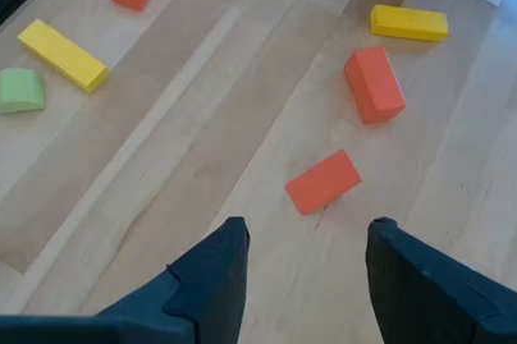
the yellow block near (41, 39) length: 7.5 centimeters.
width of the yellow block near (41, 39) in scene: 2.5 centimeters.
